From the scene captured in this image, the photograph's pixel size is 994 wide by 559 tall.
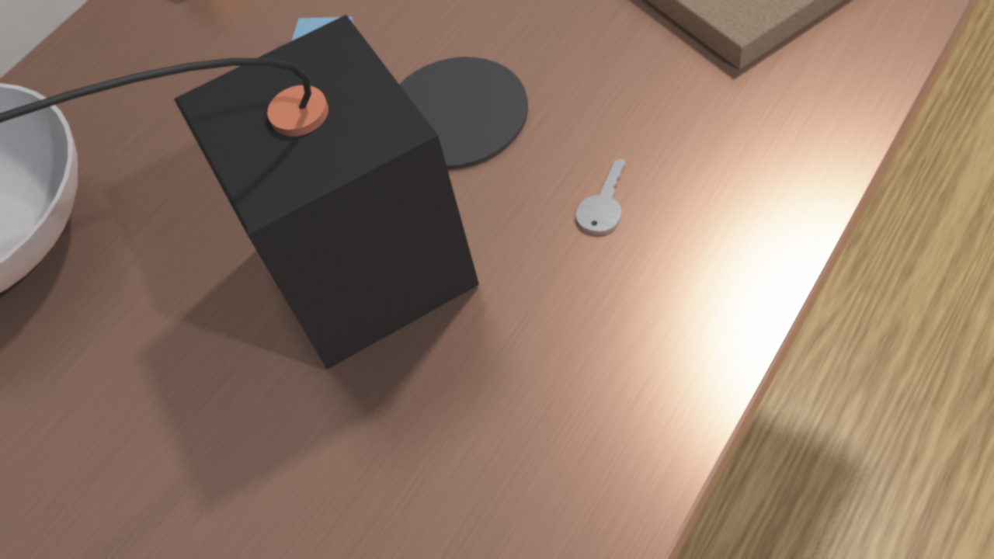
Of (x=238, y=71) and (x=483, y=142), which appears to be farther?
(x=483, y=142)

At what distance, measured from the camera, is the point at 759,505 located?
116.9cm

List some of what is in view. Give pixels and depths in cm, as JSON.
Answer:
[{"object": "coaster", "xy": [469, 106], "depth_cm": 67.0}]

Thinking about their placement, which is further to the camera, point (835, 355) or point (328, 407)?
point (835, 355)

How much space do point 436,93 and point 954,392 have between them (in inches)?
33.45

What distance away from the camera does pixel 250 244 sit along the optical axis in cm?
63.5

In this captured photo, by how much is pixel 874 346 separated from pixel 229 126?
995mm

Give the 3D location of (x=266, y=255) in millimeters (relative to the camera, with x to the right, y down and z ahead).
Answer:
(-112, -12, 479)

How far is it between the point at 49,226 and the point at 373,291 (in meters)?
0.217

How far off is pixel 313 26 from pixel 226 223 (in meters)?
0.153

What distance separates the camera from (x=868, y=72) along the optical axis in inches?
25.36

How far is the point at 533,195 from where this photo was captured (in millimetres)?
626

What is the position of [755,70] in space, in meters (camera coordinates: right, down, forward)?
(0.174, -0.140, 0.659)

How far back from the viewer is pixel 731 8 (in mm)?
664

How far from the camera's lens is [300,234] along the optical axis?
0.480 m

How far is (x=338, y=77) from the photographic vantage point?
50.9 cm

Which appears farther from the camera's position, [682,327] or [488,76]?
[488,76]

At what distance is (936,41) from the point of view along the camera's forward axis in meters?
0.651
